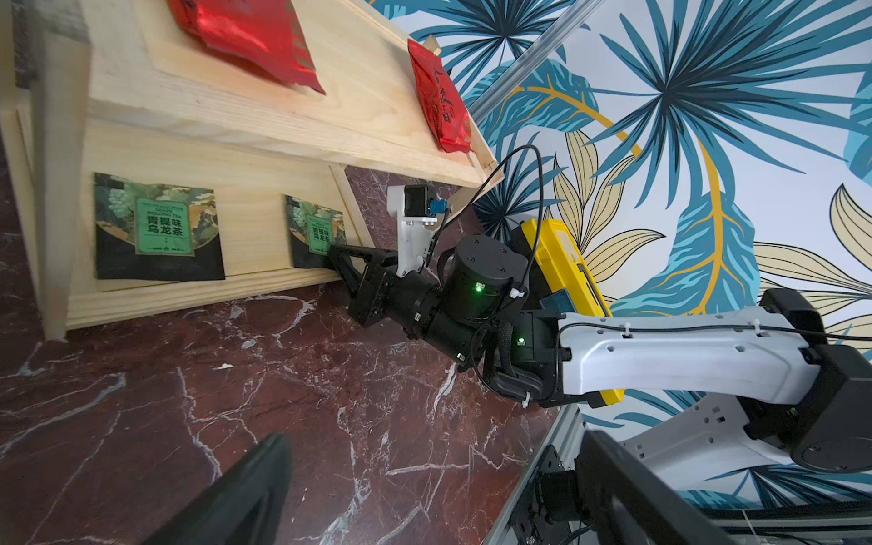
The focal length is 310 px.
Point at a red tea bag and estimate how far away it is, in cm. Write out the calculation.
Pixel: (446, 114)
Edges: (413, 40), (462, 152)
Apparent size = √((462 − 413)² + (152 − 40)²) = 122 px
Actual size ≈ 10.9 cm
Distance from the camera = focal length × actual size ÷ apparent size = 310 × 10.9 ÷ 122 = 27.7 cm
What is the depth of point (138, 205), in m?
0.251
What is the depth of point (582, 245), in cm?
73.3
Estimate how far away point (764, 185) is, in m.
0.554
